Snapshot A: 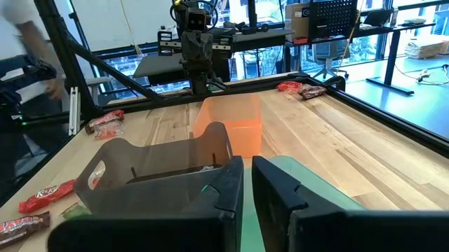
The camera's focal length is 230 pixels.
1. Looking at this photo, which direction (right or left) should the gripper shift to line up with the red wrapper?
left
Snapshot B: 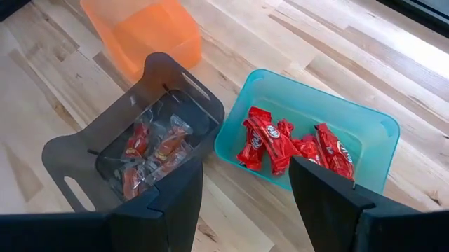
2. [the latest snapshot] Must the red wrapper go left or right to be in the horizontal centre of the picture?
left
